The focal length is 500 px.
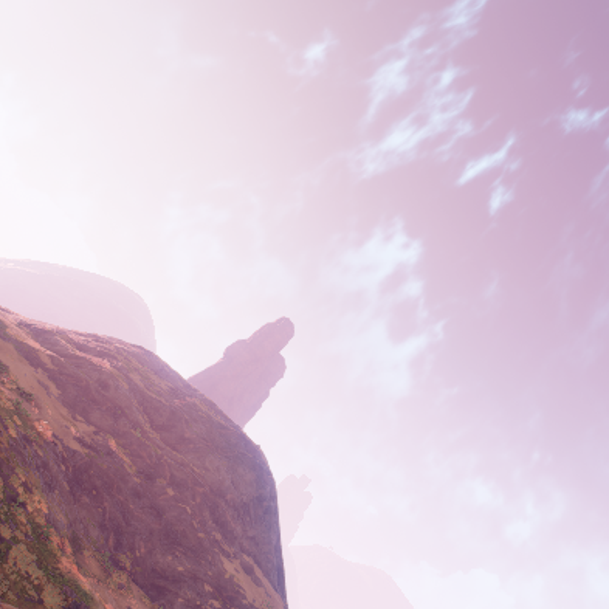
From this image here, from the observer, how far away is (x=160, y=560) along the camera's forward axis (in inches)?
1265

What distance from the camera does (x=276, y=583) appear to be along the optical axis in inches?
1817

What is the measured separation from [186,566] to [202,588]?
1.79m

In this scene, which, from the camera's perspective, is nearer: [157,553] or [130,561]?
[130,561]

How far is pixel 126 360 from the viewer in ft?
180

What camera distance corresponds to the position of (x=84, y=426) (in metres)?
36.5

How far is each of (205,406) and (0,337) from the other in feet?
90.6

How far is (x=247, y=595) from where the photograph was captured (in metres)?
35.8

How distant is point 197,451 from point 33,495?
24653 millimetres

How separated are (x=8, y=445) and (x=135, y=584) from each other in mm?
11402

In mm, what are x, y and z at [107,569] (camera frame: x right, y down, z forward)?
(-10759, 14891, 27528)

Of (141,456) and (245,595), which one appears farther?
(141,456)

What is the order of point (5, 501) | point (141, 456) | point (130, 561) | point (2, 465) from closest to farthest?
1. point (5, 501)
2. point (2, 465)
3. point (130, 561)
4. point (141, 456)

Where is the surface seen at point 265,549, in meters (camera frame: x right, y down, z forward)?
(-3.68, 24.40, 47.28)

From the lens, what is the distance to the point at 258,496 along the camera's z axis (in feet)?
166

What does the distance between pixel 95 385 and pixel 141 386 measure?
25.3 feet

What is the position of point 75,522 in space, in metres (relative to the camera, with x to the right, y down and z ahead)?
(-12.53, 12.34, 28.00)

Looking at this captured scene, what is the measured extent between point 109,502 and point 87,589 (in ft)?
34.9

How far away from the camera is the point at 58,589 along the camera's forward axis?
65.5 feet

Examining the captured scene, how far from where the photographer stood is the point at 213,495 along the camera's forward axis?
44072 millimetres

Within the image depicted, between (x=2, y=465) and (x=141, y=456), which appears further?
(x=141, y=456)

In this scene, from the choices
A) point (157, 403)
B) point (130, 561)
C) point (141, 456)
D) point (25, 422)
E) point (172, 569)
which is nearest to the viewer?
point (25, 422)

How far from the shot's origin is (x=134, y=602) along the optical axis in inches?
1050
